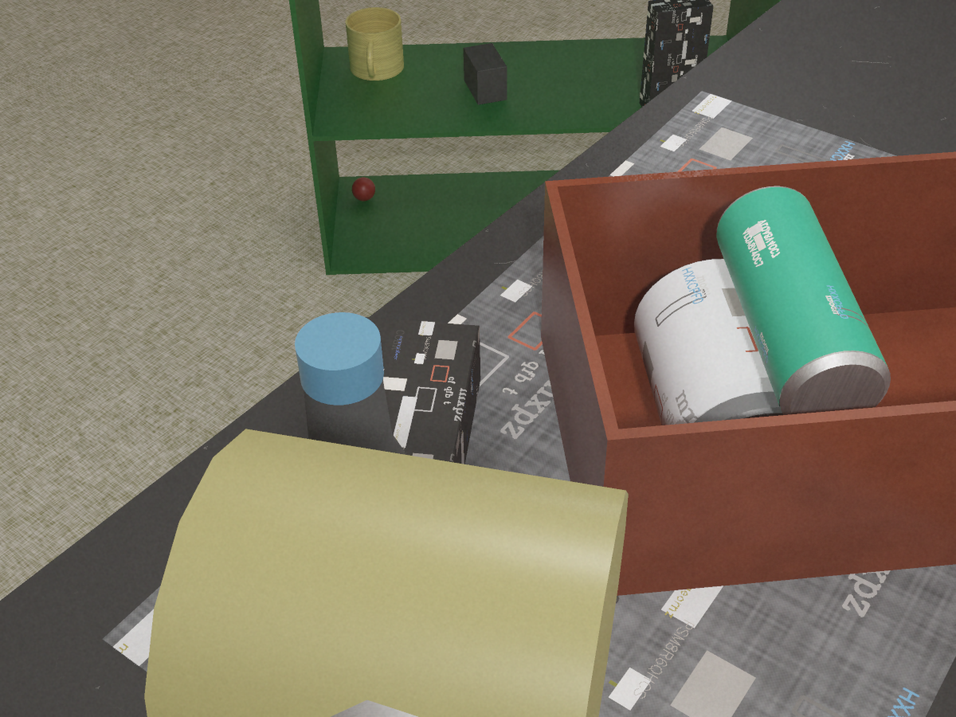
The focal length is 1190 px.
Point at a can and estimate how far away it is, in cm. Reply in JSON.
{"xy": [800, 305], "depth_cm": 57.4}
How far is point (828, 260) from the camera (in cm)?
59.9
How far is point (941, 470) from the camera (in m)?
0.57
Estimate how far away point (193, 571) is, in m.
0.24
